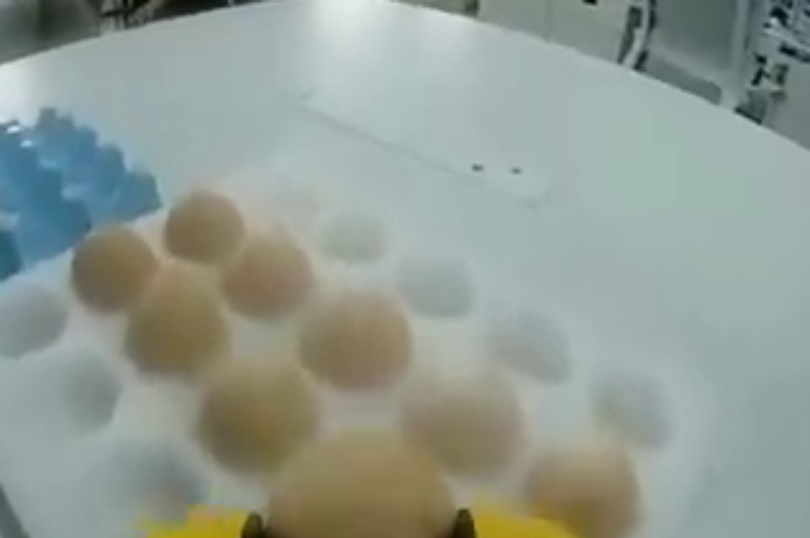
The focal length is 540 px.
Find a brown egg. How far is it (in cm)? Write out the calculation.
Pixel: (355, 339)
Edge pixels: (301, 340), (411, 340)
Apparent size = 411 - 301 = 110 px
Actual size ≈ 4.3 cm
Depth = focal length · actual size / apparent size = 540 · 4.3 / 110 = 21.1 cm
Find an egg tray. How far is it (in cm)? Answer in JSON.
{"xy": [90, 449], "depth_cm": 16.8}
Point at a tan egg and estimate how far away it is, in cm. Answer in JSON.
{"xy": [360, 513], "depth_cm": 10.2}
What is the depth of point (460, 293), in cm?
25.1
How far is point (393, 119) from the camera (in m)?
0.500
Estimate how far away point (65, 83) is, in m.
0.573
